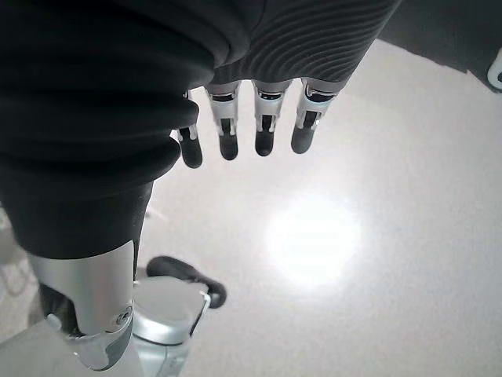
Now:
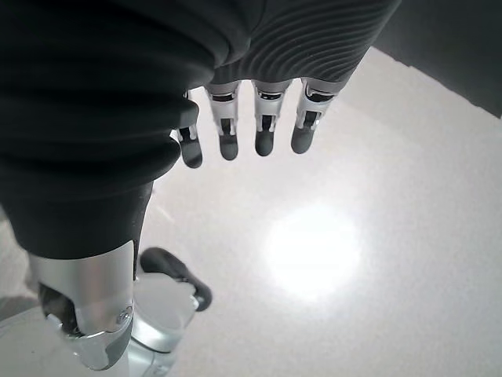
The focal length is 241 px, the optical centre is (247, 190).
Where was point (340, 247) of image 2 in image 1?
[342, 222]
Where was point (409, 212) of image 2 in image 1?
[402, 177]
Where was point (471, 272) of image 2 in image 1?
[470, 224]
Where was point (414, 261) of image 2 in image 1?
[415, 223]
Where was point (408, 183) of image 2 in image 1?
[396, 149]
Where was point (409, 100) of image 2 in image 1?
[383, 70]
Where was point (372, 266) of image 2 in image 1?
[376, 235]
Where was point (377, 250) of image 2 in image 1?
[378, 219]
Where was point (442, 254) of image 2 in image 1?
[440, 211]
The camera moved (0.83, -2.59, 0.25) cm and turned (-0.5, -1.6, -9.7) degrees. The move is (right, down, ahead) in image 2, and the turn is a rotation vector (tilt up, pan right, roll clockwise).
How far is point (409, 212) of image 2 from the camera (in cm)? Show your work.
In image 1: (402, 177)
Lens distortion: small
Without the rotation = (402, 177) rotated by (0.5, 1.6, 9.7) degrees = (412, 202)
Shift in y = 202 − 212 = -10 px
Pixels from centre = 202 − 190 = 12 px
Depth = (focal length × move down − pixels from centre × move ahead) ÷ shift = (241 × (-2.59) − 12 × 0.25) ÷ (-10) = (-624.19 − 3) ÷ (-10) = -627.19 ÷ (-10) = 62.7 cm
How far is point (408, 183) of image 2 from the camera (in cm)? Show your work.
In image 1: (396, 149)
Lens distortion: small
Without the rotation = (396, 149) rotated by (0.5, 1.6, 9.7) degrees = (411, 173)
Shift in y = 173 − 183 = -10 px
Pixels from centre = 173 − 190 = -17 px
Depth = (focal length × move down − pixels from centre × move ahead) ÷ shift = (241 × (-2.59) − (-17) × 0.25) ÷ (-10) = (-624.19 − (-4.25)) ÷ (-10) = -619.94 ÷ (-10) = 62.0 cm
